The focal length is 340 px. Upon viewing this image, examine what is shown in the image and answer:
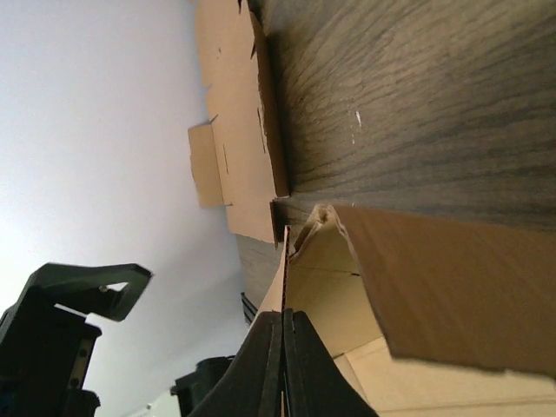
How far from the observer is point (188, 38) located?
749 mm

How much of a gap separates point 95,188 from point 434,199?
0.687 meters

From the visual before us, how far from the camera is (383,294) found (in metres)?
0.082

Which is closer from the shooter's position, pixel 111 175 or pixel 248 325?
pixel 111 175

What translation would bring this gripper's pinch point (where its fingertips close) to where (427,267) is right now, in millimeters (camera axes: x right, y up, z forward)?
(41, 18, 0)

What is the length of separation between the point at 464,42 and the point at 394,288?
12.6cm

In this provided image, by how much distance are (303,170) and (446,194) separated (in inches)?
7.01

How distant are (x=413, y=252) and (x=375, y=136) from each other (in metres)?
0.136

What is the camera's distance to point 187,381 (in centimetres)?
43.7

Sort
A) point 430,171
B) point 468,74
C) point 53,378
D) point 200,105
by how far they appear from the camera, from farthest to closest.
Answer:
point 200,105
point 53,378
point 430,171
point 468,74

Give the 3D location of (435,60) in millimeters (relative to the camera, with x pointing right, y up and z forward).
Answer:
(78, 73, 165)

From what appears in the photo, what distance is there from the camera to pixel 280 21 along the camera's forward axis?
13.09 inches

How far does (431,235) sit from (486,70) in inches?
3.26

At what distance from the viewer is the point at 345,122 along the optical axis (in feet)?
0.825

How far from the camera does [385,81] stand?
20.3cm

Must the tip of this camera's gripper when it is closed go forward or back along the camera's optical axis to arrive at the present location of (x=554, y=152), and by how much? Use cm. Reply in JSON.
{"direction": "forward", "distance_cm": 2.7}

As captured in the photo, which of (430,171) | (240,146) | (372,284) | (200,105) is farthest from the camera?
(200,105)

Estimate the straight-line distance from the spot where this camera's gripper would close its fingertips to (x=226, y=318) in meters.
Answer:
0.729

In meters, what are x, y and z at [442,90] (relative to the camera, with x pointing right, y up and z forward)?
(0.081, 0.058, 0.164)

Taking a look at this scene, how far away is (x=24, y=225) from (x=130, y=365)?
0.356 m

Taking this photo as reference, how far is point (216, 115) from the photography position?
0.685 meters

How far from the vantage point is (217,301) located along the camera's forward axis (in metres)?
0.774

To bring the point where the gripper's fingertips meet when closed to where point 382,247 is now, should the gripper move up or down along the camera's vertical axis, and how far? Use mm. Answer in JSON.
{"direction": "up", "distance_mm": 23}

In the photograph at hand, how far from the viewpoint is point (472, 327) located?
0.259 feet

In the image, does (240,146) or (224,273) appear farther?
(224,273)

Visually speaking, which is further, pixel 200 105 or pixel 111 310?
pixel 200 105

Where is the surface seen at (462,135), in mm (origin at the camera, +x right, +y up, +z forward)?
(87, 34, 158)
